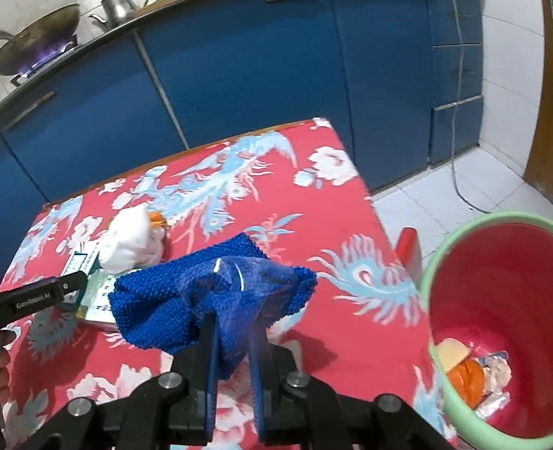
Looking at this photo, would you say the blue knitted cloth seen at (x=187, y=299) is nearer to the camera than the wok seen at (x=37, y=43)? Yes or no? yes
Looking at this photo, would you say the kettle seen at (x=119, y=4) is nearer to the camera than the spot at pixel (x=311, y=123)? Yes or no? no
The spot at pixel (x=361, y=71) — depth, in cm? The spot at pixel (x=361, y=71) appears at a camera distance of 73.1 centimeters.
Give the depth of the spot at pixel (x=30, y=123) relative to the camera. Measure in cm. The range from the camera to the spot at pixel (x=30, y=123) is 45.7 centimeters.
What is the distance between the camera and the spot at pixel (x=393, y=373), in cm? From where the picture was taken, the spot at pixel (x=393, y=373) is about 16.2 centimeters away.
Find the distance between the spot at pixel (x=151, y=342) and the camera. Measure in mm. The camera sees the spot at pixel (x=151, y=342) at a depth of 116 millimeters.
